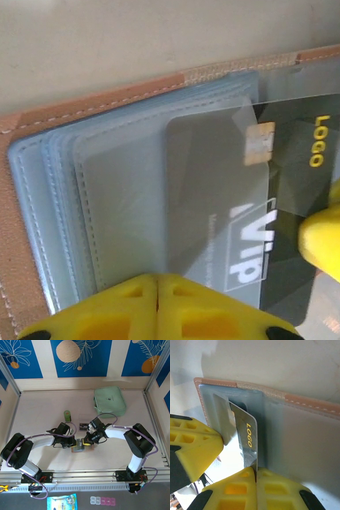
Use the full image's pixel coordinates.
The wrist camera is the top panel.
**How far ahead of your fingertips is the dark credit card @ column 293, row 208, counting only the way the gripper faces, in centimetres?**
2.4 cm.

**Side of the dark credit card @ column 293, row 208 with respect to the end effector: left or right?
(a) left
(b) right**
(b)

